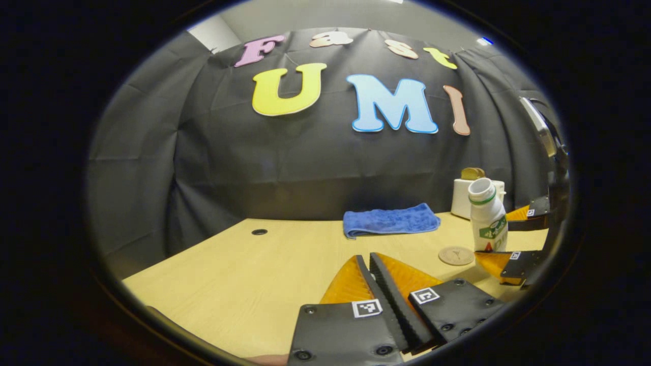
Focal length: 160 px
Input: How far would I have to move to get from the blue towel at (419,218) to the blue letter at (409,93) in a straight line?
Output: 59.7 centimeters.
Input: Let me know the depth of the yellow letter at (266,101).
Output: 59.1 centimeters.
